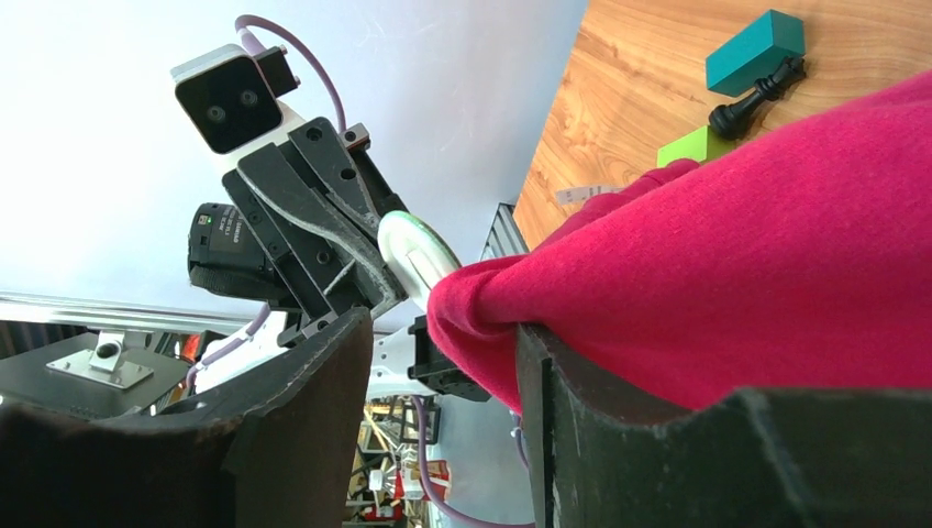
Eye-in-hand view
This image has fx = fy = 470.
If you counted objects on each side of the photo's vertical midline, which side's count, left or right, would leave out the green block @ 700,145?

left

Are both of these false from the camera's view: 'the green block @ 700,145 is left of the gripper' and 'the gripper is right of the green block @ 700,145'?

yes

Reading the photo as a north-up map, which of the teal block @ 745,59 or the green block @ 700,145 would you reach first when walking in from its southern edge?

the green block

